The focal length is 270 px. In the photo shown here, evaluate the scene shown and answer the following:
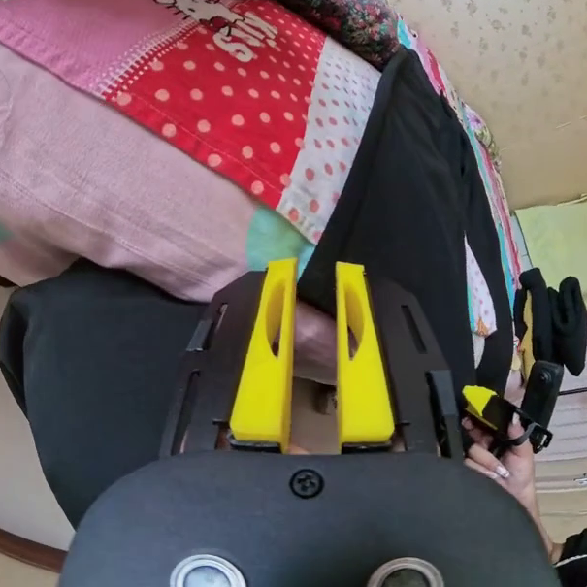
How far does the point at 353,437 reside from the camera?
0.207 feet

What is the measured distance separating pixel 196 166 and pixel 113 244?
2.51 inches

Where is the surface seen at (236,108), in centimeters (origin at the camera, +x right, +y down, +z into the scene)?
(-4.1, -12.1, 15.6)

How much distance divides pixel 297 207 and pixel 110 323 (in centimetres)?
13.9

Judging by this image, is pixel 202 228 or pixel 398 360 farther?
pixel 202 228

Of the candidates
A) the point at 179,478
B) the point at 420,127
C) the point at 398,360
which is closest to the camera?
the point at 179,478

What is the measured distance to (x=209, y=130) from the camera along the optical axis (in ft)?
0.471

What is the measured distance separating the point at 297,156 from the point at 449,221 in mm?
304

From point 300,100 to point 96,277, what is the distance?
0.208 metres

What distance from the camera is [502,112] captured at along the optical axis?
4.150 ft

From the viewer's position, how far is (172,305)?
16.3 centimetres

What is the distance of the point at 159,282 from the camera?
15.8cm

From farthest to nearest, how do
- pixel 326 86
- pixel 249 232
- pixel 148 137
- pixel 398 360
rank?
1. pixel 326 86
2. pixel 249 232
3. pixel 148 137
4. pixel 398 360

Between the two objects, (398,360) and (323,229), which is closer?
(398,360)

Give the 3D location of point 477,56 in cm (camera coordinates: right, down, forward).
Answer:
(107.5, -140.5, 101.0)

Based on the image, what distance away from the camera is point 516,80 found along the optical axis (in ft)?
3.361

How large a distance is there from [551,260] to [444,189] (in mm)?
2277

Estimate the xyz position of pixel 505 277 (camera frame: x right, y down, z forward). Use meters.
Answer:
(0.771, -0.048, 0.817)

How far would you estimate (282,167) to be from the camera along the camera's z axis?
176mm

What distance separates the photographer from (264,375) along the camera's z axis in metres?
0.078

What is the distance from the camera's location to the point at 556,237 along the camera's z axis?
5.374 ft

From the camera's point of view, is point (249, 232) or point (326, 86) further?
point (326, 86)

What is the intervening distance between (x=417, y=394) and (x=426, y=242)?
0.892 feet
